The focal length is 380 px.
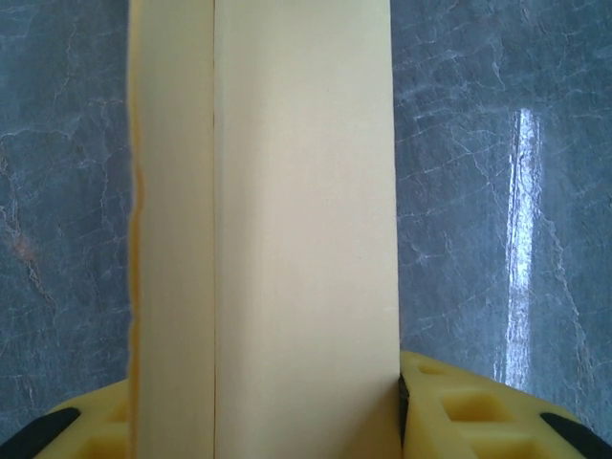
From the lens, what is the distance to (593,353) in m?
0.165

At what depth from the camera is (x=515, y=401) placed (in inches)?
2.56

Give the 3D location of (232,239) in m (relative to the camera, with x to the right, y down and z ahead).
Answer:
(-0.013, 0.002, 0.071)

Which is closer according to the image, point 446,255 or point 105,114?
point 446,255

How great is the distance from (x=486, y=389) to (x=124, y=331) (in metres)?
0.166

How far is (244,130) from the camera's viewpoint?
7.3cm

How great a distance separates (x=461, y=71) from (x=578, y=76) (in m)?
0.054

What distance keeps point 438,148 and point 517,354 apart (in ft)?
0.330

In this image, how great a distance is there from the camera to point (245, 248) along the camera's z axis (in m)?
0.071

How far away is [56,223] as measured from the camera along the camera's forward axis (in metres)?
0.191

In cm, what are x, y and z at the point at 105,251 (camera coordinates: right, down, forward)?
(-9.8, 1.0, 18.7)

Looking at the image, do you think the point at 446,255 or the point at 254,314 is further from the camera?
the point at 446,255

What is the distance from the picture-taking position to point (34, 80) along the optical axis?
0.656 ft

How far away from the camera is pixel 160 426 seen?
0.191 ft

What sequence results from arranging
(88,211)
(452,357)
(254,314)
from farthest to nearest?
(88,211) → (452,357) → (254,314)

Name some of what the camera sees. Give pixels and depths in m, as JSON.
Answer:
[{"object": "shiny counter", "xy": [497, 191], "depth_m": 0.175}, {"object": "paper box", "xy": [287, 229], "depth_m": 0.073}]

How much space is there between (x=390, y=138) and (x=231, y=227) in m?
0.038

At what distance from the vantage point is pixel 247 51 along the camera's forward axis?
75mm
